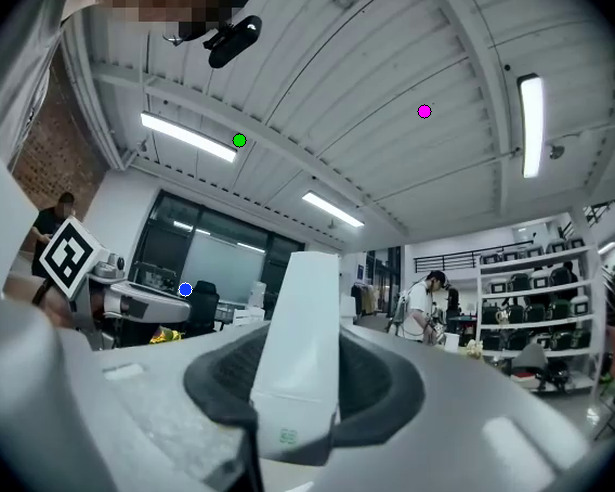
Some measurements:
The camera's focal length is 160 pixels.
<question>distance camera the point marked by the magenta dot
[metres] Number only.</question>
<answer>1.05</answer>
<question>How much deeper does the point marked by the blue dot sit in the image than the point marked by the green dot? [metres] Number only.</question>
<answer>0.93</answer>
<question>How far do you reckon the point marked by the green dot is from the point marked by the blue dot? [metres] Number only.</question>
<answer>2.85</answer>
